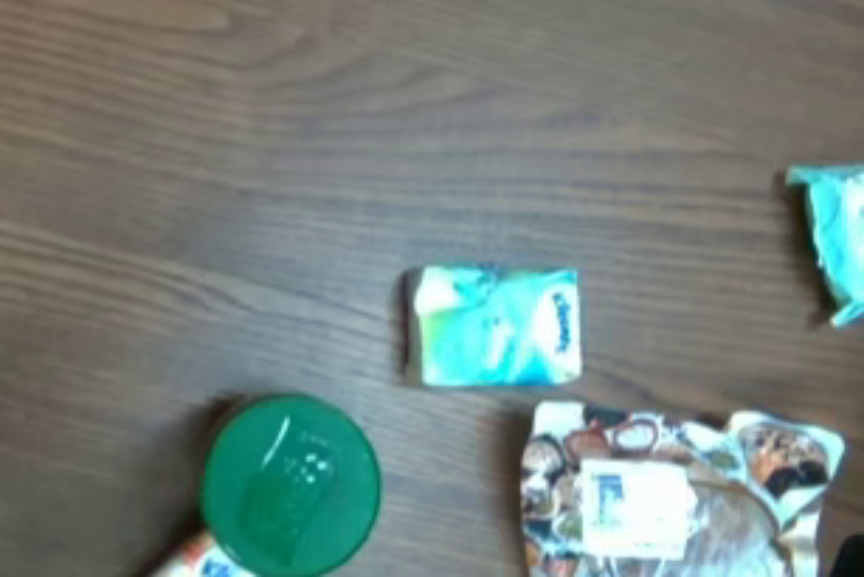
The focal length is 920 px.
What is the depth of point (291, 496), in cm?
32.2
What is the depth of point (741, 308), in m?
0.441
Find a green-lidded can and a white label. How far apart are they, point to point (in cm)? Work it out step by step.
Green-lidded can: pixel (291, 482), depth ≈ 32.3 cm
White label: pixel (637, 491), depth ≈ 39.5 cm
Offset in the image plane ≈ 15.1 cm
Depth offset = 39.5 − 32.3 = 7.2 cm
Straight-line distance = √(offset in the image plane² + depth offset²) = √(15.1² + 7.2²) = 16.7 cm
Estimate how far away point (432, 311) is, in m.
0.398
